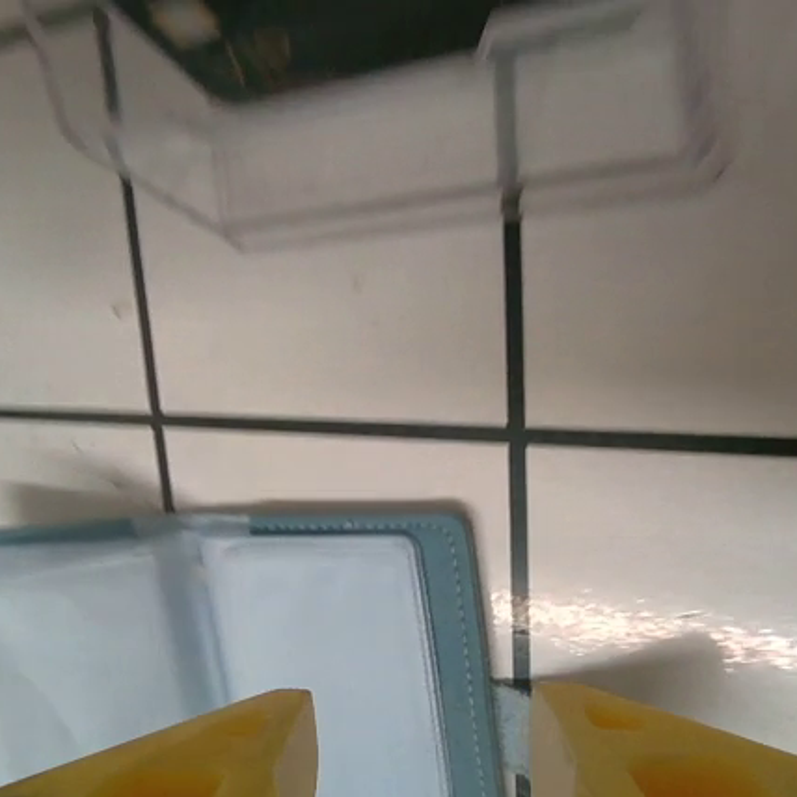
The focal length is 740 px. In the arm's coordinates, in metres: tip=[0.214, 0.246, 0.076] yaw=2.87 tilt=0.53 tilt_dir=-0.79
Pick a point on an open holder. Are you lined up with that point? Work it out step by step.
Open holder: pixel (276, 652)
Where the gripper would land: (569, 556)
Offset right in the image ≈ -0.070 m
Offset up in the image ≈ -0.032 m
Image right, in the arm's axes = (cos(yaw), sin(yaw)) = (cos(2.87), sin(2.87)) = (-0.963, 0.268)
Image up, in the arm's axes = (-sin(yaw), cos(yaw)) = (-0.268, -0.963)
Move = offset right × image right + offset up × image up = -0.070 × (-0.963, 0.268) + (-0.032) × (-0.268, -0.963) = (0.076, 0.012) m
New position = tip + move = (0.214, 0.246) + (0.076, 0.012) = (0.290, 0.258) m
Distance to move = √(0.076² + 0.012²) = 0.077 m
Lined up (within 0.02 m)? 0.077 ≥ 0.02, so no
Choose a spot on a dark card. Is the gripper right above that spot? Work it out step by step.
Dark card: pixel (313, 28)
Where the gripper would land: (569, 556)
Offset right in the image ≈ -0.040 m
Offset up in the image ≈ 0.100 m
Image right, in the arm's axes = (cos(yaw), sin(yaw)) = (cos(2.87), sin(2.87)) = (-0.963, 0.268)
Image up, in the arm's axes = (-sin(yaw), cos(yaw)) = (-0.268, -0.963)
Move = offset right × image right + offset up × image up = -0.040 × (-0.963, 0.268) + 0.100 × (-0.268, -0.963) = (0.012, -0.107) m
New position = tip + move = (0.214, 0.246) + (0.012, -0.107) = (0.226, 0.139) m
Distance to move = √(0.012² + (-0.107)²) = 0.108 m
Lined up (within 0.02 m)? 0.108 ≥ 0.02, so no
